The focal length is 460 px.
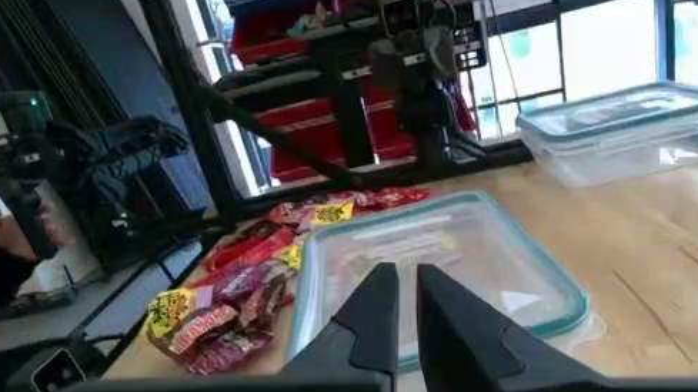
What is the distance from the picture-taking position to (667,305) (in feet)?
1.080

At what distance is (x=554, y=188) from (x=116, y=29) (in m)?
2.842

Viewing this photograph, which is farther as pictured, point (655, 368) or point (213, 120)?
point (213, 120)

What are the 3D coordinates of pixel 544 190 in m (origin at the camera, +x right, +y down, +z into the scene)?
(0.251, -0.007, 0.578)

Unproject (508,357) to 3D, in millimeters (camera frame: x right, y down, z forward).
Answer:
(22, 22, 62)

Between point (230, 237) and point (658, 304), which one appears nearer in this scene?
point (658, 304)

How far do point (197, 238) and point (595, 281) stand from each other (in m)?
0.617

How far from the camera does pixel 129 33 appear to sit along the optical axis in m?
2.812

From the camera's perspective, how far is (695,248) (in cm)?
38.4

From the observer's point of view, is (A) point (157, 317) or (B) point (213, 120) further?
(B) point (213, 120)

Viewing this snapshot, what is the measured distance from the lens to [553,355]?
0.207 feet

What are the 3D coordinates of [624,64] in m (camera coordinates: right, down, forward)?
(2.250, -1.071, 3.658)

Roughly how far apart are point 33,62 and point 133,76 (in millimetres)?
470

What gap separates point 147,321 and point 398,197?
362mm

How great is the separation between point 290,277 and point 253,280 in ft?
0.134

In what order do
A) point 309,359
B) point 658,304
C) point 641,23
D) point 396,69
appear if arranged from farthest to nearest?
point 641,23
point 396,69
point 658,304
point 309,359

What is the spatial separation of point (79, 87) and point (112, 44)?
32.1 centimetres

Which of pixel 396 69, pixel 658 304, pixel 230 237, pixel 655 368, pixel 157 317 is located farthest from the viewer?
pixel 230 237

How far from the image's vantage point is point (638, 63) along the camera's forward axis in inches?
143.07

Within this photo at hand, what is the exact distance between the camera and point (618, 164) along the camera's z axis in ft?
1.877

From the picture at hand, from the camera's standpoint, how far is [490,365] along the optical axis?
0.060 meters

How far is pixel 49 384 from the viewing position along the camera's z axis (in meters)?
0.431

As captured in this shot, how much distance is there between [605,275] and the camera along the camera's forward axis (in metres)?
0.381
